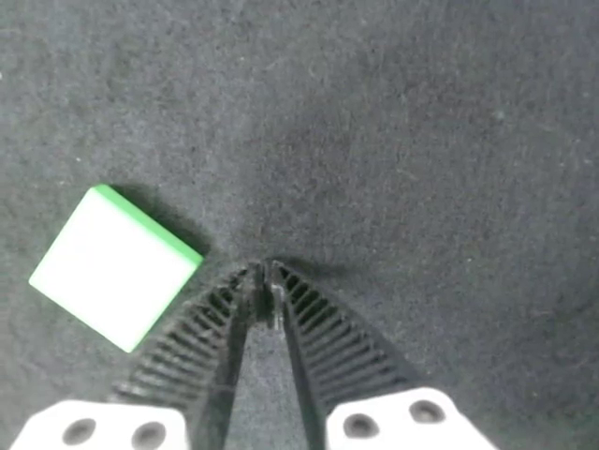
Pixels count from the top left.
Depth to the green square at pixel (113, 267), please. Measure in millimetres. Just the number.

118

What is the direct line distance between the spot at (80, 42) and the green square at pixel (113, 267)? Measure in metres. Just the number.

0.061

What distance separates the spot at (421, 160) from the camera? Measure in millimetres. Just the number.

115

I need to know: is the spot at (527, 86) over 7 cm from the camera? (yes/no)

yes

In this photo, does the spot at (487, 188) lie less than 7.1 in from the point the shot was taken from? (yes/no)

yes

